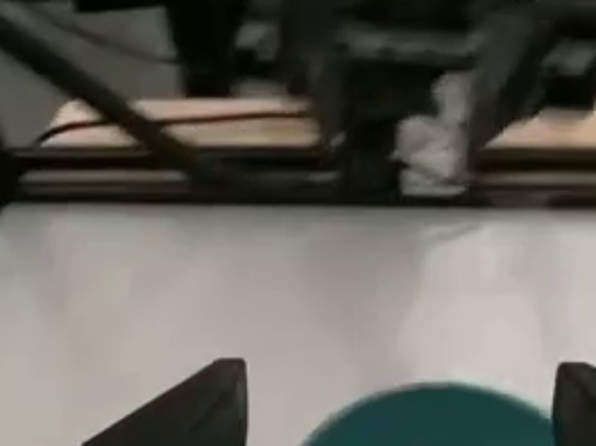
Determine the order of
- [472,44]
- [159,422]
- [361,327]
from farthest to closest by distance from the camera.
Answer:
[361,327], [472,44], [159,422]

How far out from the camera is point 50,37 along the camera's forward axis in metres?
0.657

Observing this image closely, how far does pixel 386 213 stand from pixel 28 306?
1.086 feet

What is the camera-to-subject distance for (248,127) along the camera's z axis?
0.787 m

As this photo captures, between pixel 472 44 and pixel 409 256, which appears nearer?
pixel 472 44

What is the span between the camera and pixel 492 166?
0.706 metres

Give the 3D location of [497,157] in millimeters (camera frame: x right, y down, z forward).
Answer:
(192, -62, 703)

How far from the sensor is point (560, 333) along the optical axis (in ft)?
1.831

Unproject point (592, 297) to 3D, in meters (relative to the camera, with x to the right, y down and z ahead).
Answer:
(0.240, 0.061, 0.584)

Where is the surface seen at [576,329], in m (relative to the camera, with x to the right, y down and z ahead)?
(0.218, 0.084, 0.561)

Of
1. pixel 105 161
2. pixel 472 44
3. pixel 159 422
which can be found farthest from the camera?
pixel 105 161

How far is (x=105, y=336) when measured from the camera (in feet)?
1.974

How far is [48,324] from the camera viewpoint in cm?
61.9

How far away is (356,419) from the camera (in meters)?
0.335

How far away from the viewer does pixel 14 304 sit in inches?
25.23

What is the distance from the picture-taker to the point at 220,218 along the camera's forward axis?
2.316 ft

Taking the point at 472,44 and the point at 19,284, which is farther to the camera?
the point at 19,284

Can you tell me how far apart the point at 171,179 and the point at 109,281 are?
124 mm

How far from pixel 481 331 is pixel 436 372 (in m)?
0.056

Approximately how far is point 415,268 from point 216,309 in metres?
0.174

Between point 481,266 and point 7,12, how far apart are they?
44.6 centimetres

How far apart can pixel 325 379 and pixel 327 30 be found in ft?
0.914

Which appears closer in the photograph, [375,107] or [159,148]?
[375,107]
